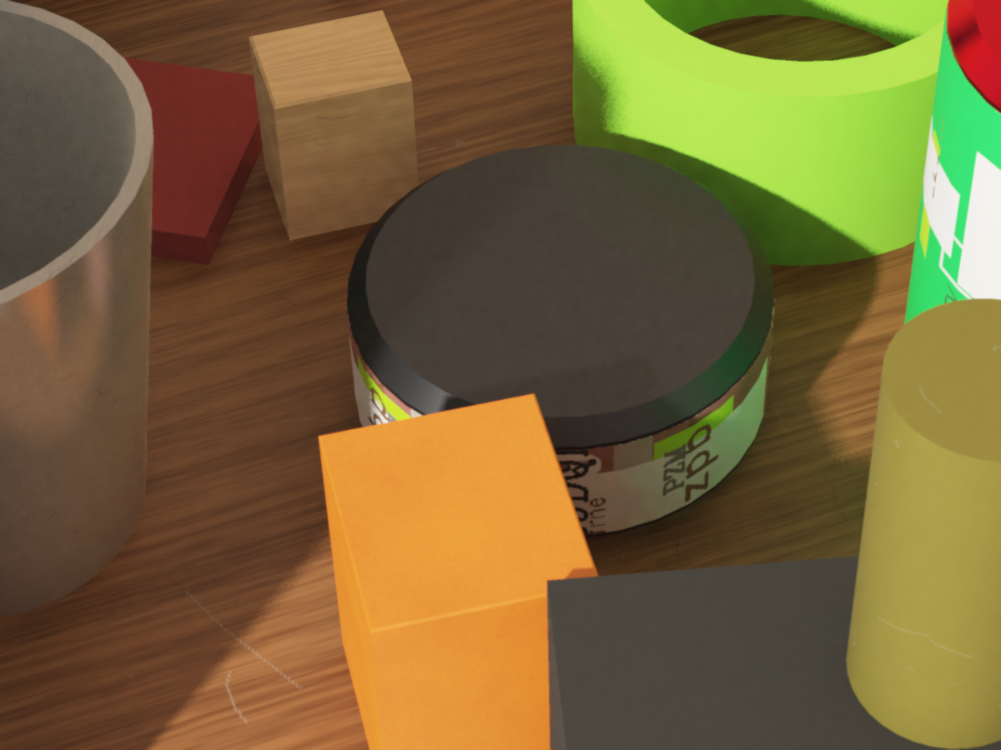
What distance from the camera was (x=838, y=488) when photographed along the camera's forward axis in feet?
1.64

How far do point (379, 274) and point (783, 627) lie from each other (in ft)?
0.45

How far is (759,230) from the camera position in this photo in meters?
0.54

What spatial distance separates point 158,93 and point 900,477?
0.28 meters

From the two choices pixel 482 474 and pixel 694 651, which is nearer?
pixel 694 651

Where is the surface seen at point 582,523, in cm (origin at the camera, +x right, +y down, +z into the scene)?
(1.6, 2.9, 48.4)

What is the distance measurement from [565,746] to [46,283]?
0.12 meters

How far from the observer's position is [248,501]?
0.50 meters

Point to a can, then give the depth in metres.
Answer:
(574, 319), 0.485 metres

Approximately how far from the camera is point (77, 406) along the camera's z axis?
0.45m

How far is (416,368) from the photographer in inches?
18.77

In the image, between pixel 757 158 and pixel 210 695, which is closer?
pixel 210 695

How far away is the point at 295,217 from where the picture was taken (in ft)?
1.80

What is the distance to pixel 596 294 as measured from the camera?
1.606 feet

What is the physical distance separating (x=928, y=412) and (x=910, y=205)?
0.21 m

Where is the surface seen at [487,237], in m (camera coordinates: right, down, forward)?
(-0.003, -0.028, 0.501)

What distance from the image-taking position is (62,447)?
1.476 feet

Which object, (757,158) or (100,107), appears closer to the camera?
(100,107)
